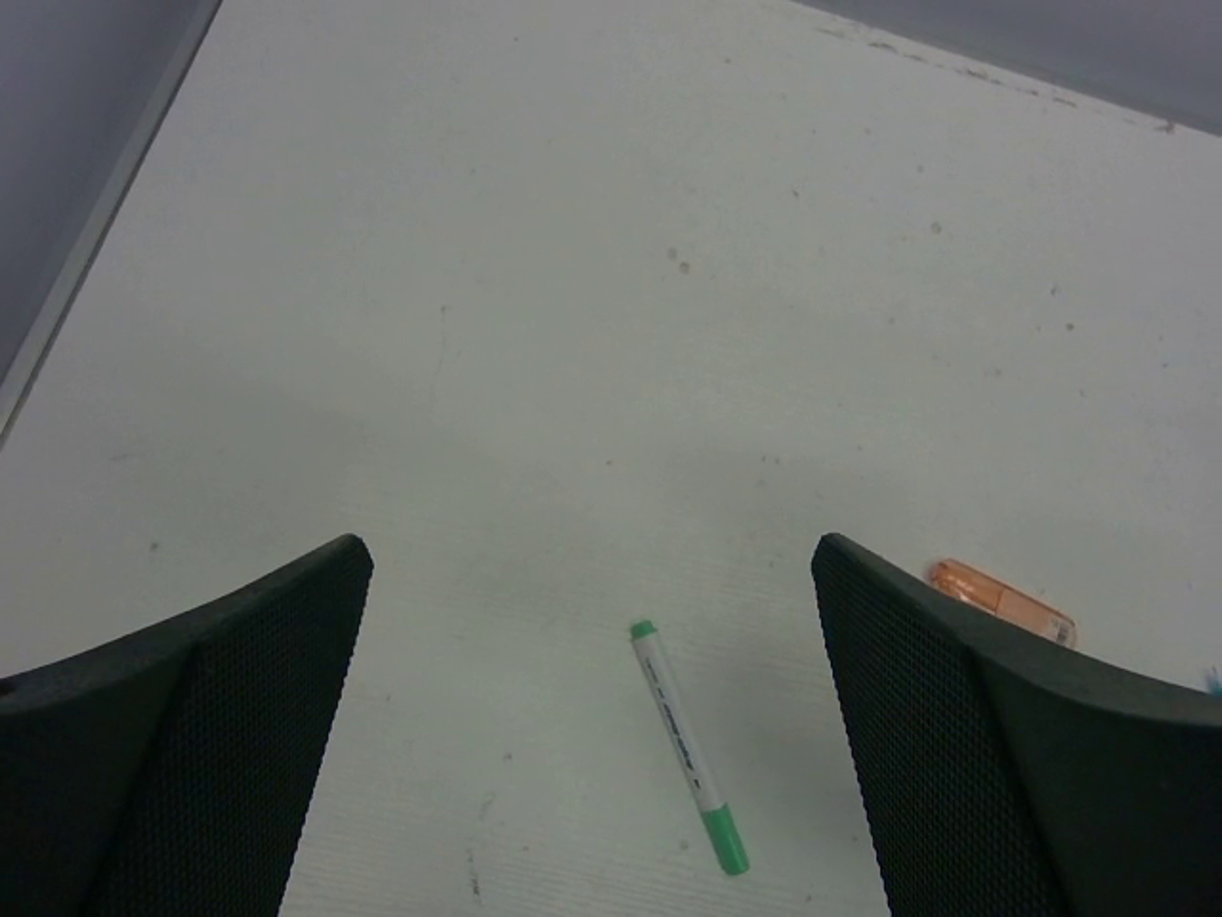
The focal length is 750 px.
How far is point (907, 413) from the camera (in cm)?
44.0
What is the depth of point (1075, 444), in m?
0.456
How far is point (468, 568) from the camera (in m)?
0.367
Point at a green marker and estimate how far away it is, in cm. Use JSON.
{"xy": [688, 747], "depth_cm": 35.6}
